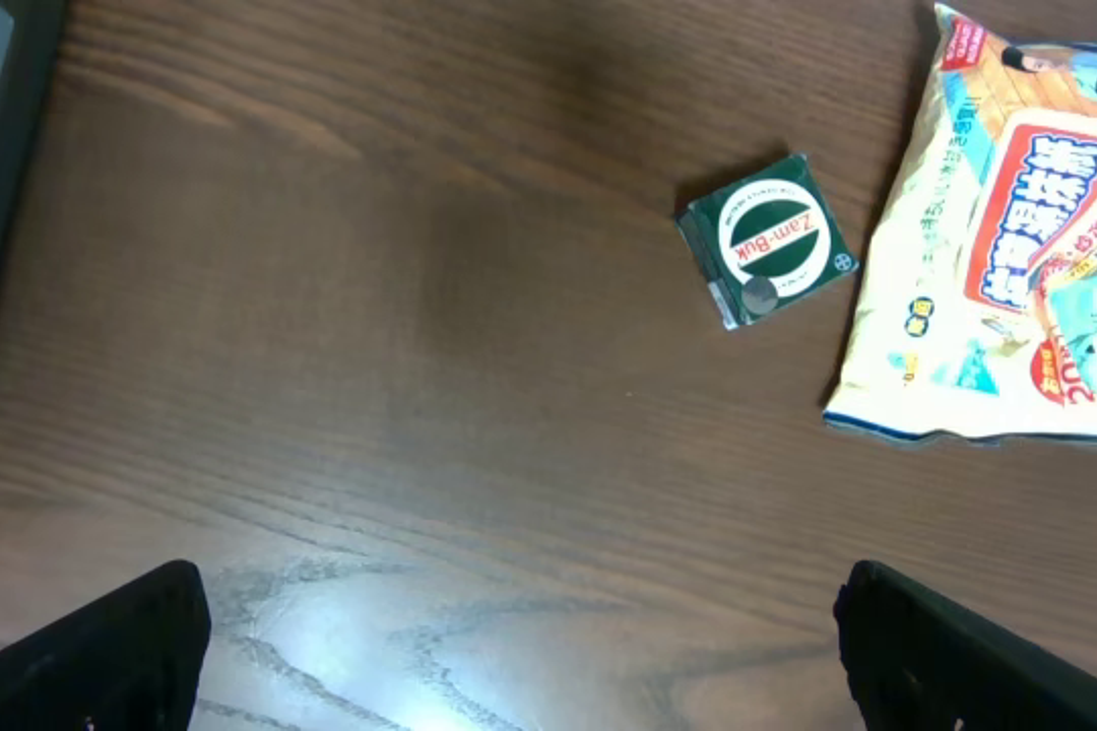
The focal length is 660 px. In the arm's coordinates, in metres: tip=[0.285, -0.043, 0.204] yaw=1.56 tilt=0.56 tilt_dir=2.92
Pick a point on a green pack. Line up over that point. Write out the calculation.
Green pack: at (762, 234)
Going straight down, the gripper lands at: (452, 482)
Gap right in the image ≈ 0.140 m
Gap up in the image ≈ 0.116 m
Image right, in the arm's axes = (cos(yaw), sin(yaw)) = (cos(1.56), sin(1.56)) = (0.011, 1.000)
Image up, in the arm's axes = (-sin(yaw), cos(yaw)) = (-1.000, 0.011)
Move = gap right * image right + gap up * image up = 0.140 * (0.011, 1.000) + 0.116 * (-1.000, 0.011) = (-0.114, 0.141) m
Goal = tip + move = (0.285, -0.043) + (-0.114, 0.141) = (0.171, 0.098) m
Distance to move = sqrt((-0.114)^2 + 0.141^2) = 0.181 m
Lined up before moving (within 0.02 m)? 0.181 >= 0.02, so no
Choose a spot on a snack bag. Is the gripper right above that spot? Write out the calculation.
Snack bag: at (1010, 301)
Going straight down, the gripper lands at: (452, 482)
Gap right in the image ≈ 0.248 m
Gap up in the image ≈ 0.085 m
Image right, in the arm's axes = (cos(yaw), sin(yaw)) = (cos(1.56), sin(1.56)) = (0.011, 1.000)
Image up, in the arm's axes = (-sin(yaw), cos(yaw)) = (-1.000, 0.011)
Move = gap right * image right + gap up * image up = 0.248 * (0.011, 1.000) + 0.085 * (-1.000, 0.011) = (-0.082, 0.249) m
Goal = tip + move = (0.285, -0.043) + (-0.082, 0.249) = (0.203, 0.206) m
Distance to move = sqrt((-0.082)^2 + 0.249^2) = 0.262 m
Lined up (within 0.02 m)? 0.262 >= 0.02, so no
